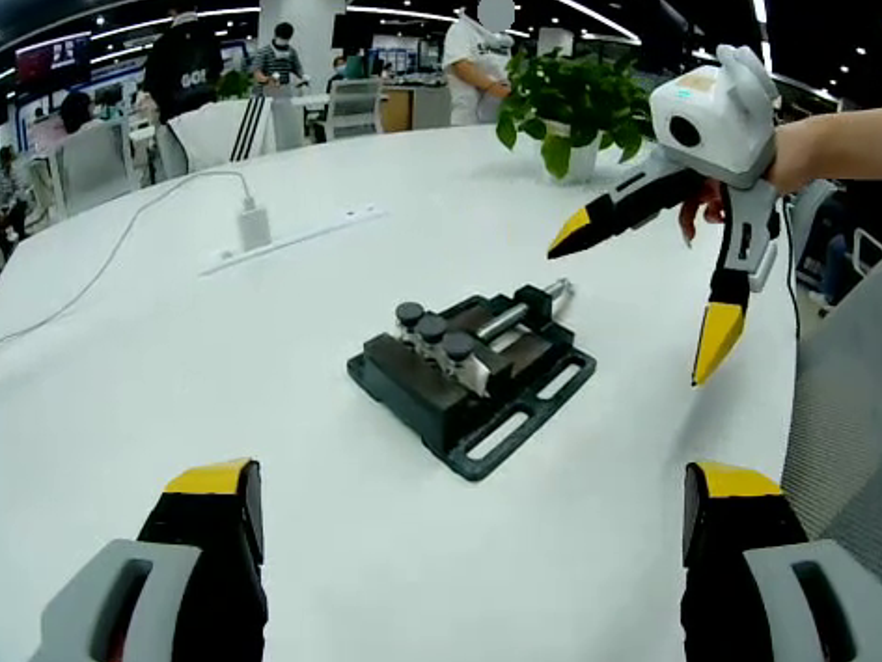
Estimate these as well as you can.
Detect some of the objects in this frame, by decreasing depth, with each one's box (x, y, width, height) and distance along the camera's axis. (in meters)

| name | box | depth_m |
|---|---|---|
| white office chair | [323, 78, 61, 64] | 2.964 |
| green potted plant | [216, 71, 36, 30] | 2.492 |
| white office chair | [168, 95, 102, 77] | 0.878 |
| green potted plant | [496, 52, 157, 129] | 0.700 |
| white power adapter | [237, 196, 35, 58] | 0.436 |

